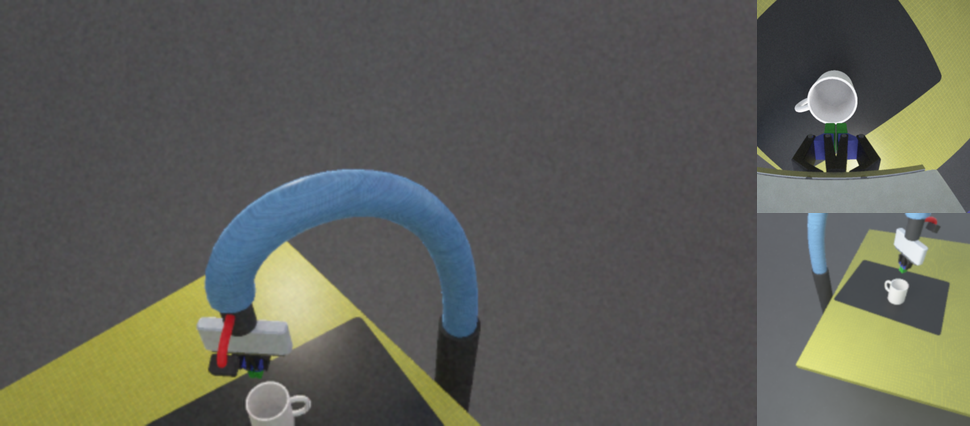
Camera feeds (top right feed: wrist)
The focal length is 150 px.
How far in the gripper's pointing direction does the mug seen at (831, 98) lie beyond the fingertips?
Approx. 16.2 centimeters.
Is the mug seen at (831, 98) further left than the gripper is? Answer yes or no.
Yes.
